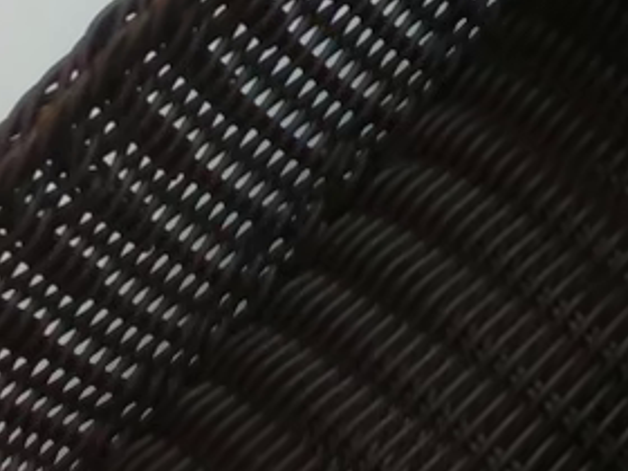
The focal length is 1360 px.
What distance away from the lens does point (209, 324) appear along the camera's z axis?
424 millimetres

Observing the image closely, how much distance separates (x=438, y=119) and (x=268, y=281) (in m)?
0.073

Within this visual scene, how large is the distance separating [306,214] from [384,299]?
0.038 metres

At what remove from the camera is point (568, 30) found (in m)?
0.419

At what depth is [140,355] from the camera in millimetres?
419

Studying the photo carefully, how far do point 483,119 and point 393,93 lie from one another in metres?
0.031

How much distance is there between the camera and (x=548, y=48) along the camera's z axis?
0.419m

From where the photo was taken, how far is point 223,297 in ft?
1.389

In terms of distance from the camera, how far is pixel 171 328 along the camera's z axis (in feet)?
1.377

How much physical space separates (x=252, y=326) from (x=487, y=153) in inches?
3.53

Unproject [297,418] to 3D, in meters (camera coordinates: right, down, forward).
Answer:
(-0.005, 0.054, 0.407)

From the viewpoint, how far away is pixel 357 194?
426mm

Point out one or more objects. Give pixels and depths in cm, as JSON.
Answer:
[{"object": "brown basket", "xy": [402, 306], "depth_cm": 40.8}]

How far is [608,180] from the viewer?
397mm

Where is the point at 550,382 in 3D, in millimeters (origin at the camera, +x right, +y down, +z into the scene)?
(67, 42, 385)
